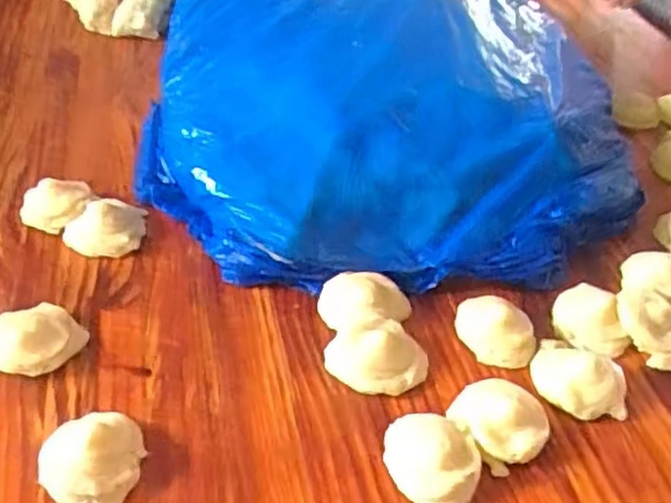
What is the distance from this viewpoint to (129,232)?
0.798 metres

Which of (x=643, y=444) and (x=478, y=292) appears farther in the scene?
(x=478, y=292)

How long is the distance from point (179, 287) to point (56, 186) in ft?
0.631

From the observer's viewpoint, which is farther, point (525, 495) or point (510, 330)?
point (510, 330)

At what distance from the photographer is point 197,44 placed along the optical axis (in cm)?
100.8

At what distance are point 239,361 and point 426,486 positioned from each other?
0.210m

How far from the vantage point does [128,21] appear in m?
1.164

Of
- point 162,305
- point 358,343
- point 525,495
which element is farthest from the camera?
point 162,305

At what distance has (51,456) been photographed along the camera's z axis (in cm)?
58.3

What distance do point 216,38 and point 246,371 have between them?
53.0 cm

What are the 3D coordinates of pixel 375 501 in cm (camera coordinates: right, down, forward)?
(3.3, 20.0, 58.9)

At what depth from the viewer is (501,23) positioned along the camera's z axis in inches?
43.18

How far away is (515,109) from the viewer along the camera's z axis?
85.7cm

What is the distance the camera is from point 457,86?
87.2 centimetres

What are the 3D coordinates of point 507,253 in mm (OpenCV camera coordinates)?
(183, 3, 770)

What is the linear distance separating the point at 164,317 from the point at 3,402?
0.160m

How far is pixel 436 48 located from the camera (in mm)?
944

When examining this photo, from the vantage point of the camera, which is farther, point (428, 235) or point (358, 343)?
point (428, 235)

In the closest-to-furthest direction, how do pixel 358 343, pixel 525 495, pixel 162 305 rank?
pixel 525 495 < pixel 358 343 < pixel 162 305

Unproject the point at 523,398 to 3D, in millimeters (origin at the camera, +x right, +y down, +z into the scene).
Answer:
(165, 129, 639)

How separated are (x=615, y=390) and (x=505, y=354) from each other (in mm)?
104

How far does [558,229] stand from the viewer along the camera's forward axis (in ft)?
2.563

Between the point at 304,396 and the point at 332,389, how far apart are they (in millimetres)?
26
